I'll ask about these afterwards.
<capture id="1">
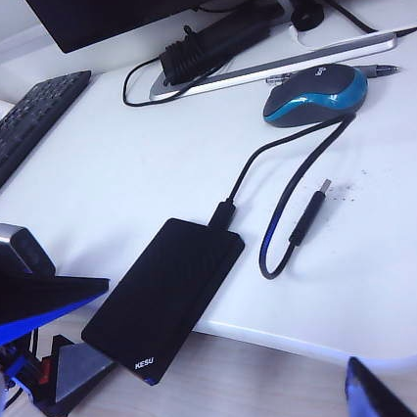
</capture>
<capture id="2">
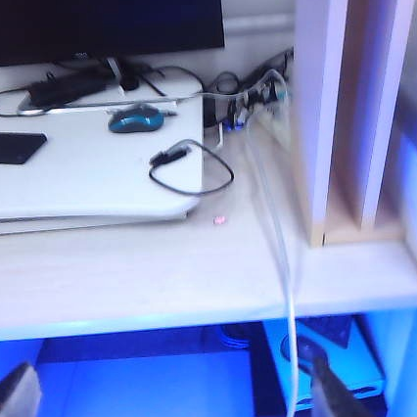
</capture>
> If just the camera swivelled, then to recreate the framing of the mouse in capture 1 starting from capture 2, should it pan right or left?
Left
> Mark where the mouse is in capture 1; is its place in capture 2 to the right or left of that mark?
Left
